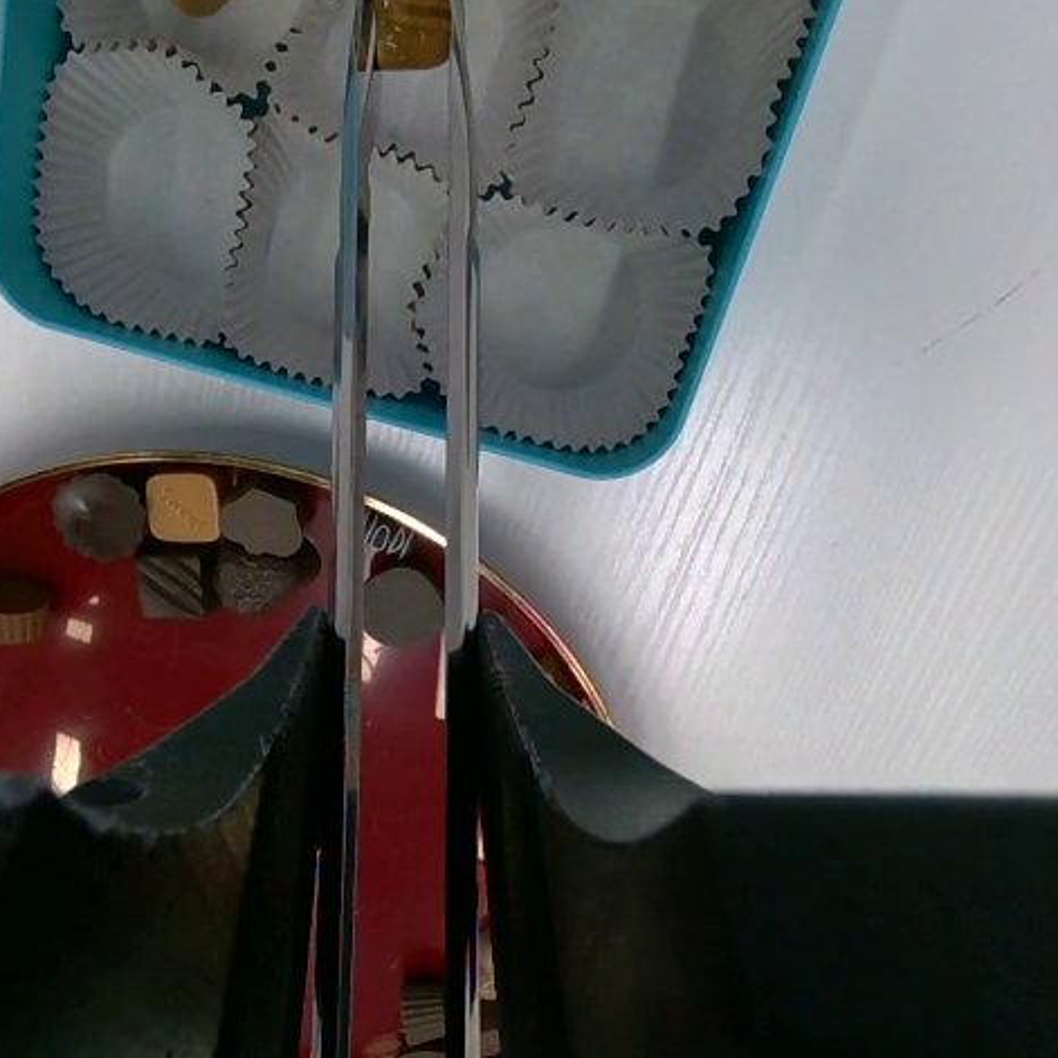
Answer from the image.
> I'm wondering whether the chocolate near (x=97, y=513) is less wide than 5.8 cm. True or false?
true
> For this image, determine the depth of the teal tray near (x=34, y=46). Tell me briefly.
21.6 cm.
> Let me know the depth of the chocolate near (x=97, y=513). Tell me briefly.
Around 27.9 cm.
